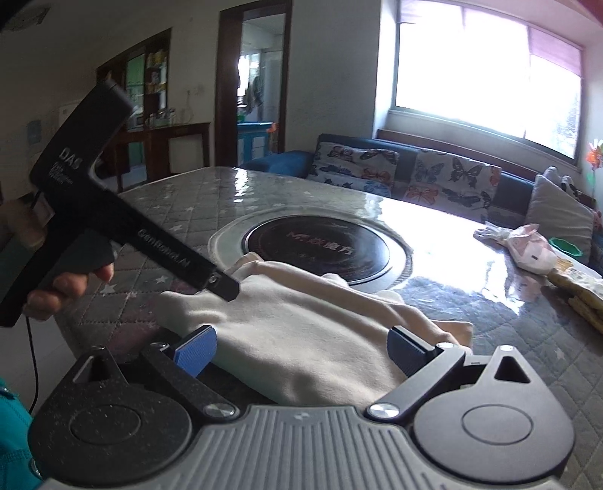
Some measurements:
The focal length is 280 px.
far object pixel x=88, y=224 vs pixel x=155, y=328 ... pixel x=155, y=328
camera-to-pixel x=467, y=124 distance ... 208 centimeters
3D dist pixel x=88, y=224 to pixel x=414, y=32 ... 318 centimeters
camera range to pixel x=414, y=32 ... 195 centimeters
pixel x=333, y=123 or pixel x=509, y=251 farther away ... pixel x=333, y=123
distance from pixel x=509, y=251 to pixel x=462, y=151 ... 191 centimeters
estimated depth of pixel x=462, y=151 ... 191 centimeters
